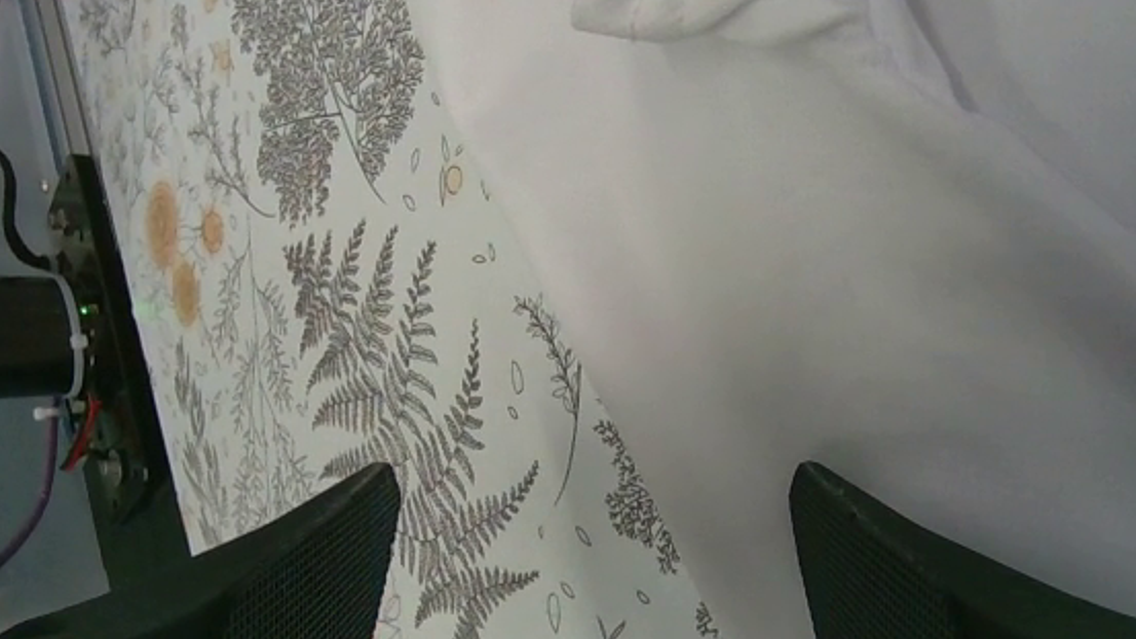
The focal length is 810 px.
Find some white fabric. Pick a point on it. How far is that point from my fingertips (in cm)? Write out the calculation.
Where the fingertips would meet: at (593, 481), depth ≈ 14.9 cm
White fabric: at (802, 259), depth ≈ 14.9 cm
Forward = object depth - fingertip depth = 14.9 - 14.9 = 0.0 cm
Right of the fingertips ≈ 3.9 cm
Down from the fingertips ≈ -4.1 cm
Distance = √(forward² + right² + down²) = √(0.0² + 3.9² + (-4.1)²) = 5.7 cm
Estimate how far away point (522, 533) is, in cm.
20.9
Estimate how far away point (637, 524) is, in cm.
18.2
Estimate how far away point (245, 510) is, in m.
0.322
